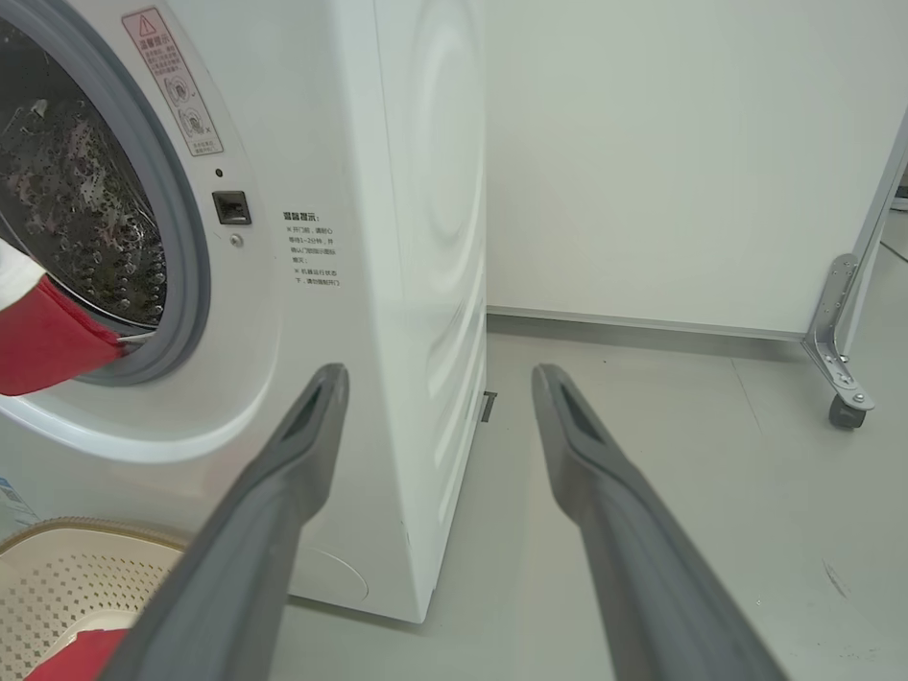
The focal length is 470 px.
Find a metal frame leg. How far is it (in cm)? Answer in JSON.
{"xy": [854, 401], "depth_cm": 71.4}
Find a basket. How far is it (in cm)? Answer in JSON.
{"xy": [78, 569], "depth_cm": 54.2}
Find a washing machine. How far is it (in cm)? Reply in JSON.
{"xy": [210, 142], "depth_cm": 28.7}
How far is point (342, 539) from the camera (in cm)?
45.4
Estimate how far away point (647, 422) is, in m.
0.799
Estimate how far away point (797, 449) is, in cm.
71.7
